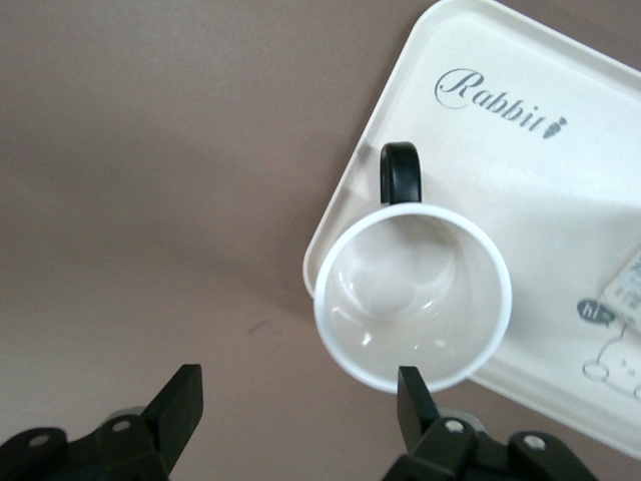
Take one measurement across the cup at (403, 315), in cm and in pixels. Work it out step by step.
Physical size ≈ 9.4 cm
Opposite edges: (367, 383), (457, 214)
Size in pixels = √((457 − 367)² + (383 − 214)²) = 191 px
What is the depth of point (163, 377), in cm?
29.8
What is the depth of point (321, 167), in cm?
26.4
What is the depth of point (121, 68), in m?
0.259
